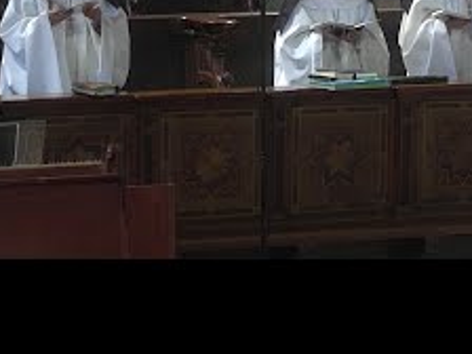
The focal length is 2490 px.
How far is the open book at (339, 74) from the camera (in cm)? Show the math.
Edges: (308, 75), (380, 76)
Physical size: about 38.4 cm
Apparent size = sqrt((380 - 308)^2 + (76 - 75)^2) = 72 px
Distance = focal length * physical size / apparent size = 2490 * 38.4 / 72 = 1328.0 cm
